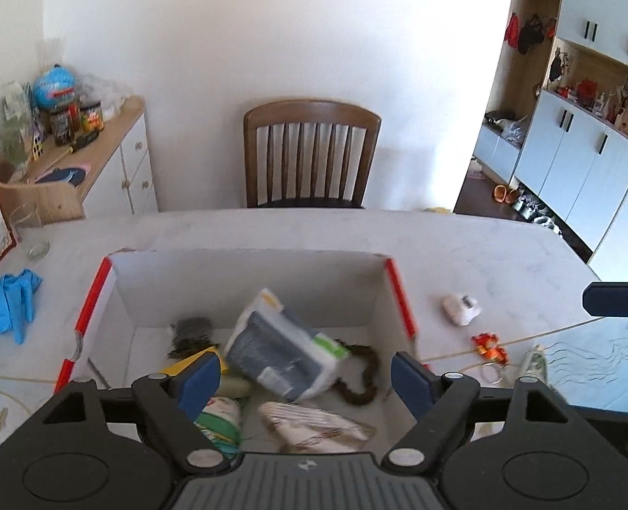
Between the point at 273,112 and the orange toy at 489,346, which is further from where the shot was taken?
Of the orange toy at 489,346 and the point at 273,112, the more remote from the camera is the point at 273,112.

Depth to the wooden chair at 310,153, please.
Relative to the camera, the wooden chair at 310,153 sits at a depth of 114.9 cm.

Which one is more distant from the lens: the tissue pack at 280,348 or the folded paper packet at 315,426?
Between the tissue pack at 280,348 and the folded paper packet at 315,426, the object deeper in the scene is the tissue pack.

Camera-to-point at 436,167 range?
Measured from the camera, the point at 436,167 is 136.2 cm away.

how far is it the tissue pack at 280,348 to the green-white packet at 534,364
The estimated distance from the green-white packet at 534,364 to the tissue pack at 280,348 is 31.9 cm.

does the green-white packet at 534,364 sit further than 21 cm away from the lens
Write 1 for yes and 0 for no.
1

I want to know how far the point at 270,367 is from the camera.
In camera coordinates, the point at 270,367 has a depth of 28.6 cm.

